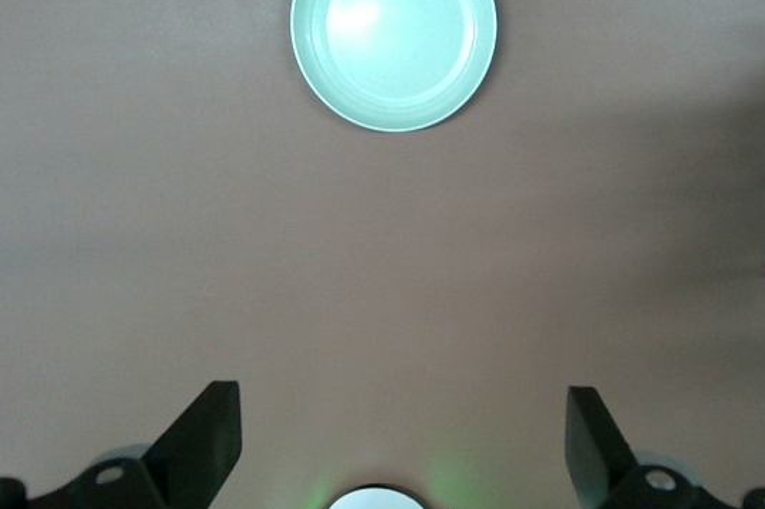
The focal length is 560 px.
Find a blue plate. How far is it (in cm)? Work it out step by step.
Location: (395, 25)
Endpoints: (290, 24), (496, 24)
Span in pixels = 496 − 290 = 206 px
Physical span ≈ 20.0 cm
Depth = focal length × physical span ÷ span in pixels = 560 × 20.0 ÷ 206 = 54.4 cm
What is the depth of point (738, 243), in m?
0.613
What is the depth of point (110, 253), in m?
0.629
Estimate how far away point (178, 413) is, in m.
0.685
